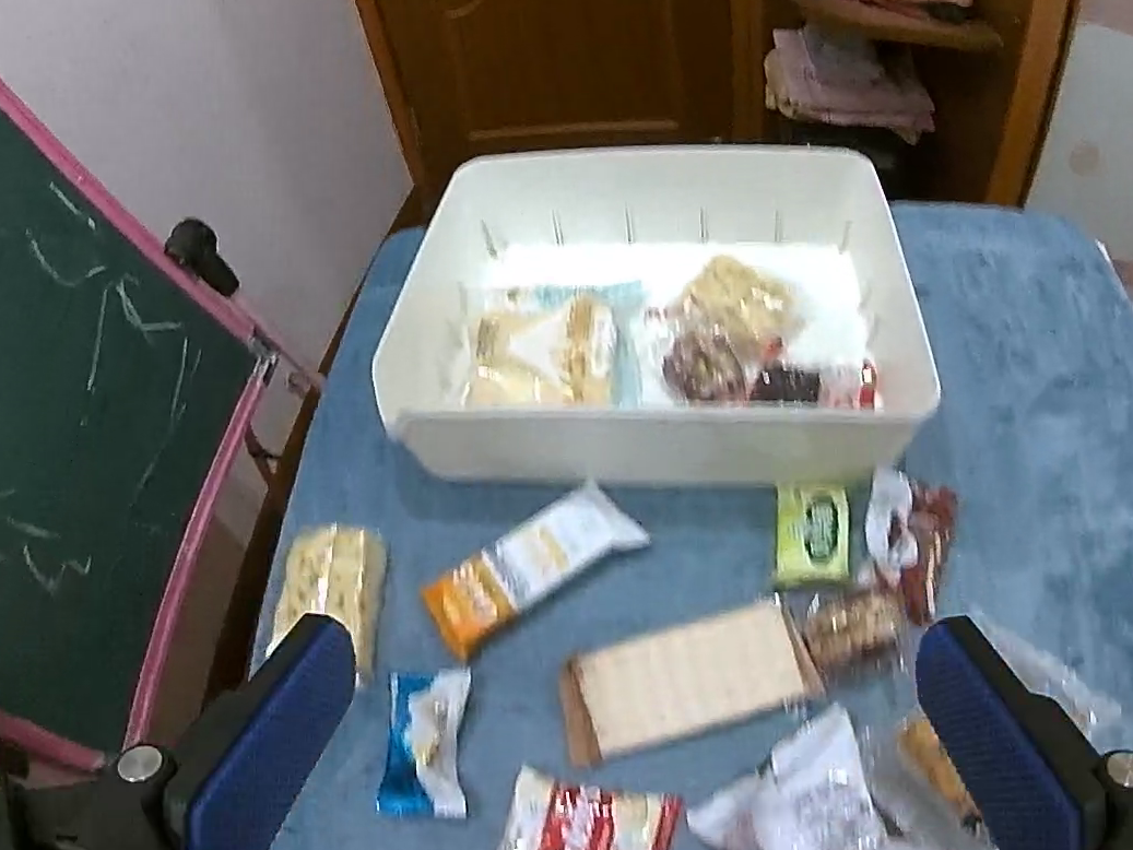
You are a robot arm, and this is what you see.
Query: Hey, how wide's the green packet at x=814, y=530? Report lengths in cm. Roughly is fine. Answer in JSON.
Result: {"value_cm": 5}
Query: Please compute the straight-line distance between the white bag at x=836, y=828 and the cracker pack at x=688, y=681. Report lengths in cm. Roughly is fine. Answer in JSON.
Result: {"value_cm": 11}
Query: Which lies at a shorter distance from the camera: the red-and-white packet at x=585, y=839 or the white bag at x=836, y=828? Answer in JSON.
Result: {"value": "white bag"}
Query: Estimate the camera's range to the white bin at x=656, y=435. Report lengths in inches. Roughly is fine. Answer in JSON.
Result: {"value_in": 14}
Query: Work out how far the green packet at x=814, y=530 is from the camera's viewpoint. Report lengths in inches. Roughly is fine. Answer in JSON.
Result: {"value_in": 14}
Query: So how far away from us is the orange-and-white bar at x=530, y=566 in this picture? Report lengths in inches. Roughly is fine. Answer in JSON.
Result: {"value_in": 14}
